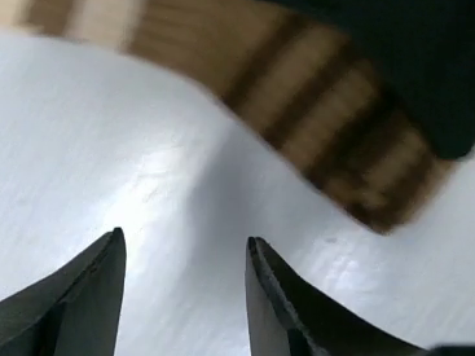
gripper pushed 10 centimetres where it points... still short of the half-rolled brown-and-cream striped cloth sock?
No
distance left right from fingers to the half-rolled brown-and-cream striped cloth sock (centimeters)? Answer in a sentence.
Measured sideways from the fingers, the position of the half-rolled brown-and-cream striped cloth sock is 3.7 centimetres right.
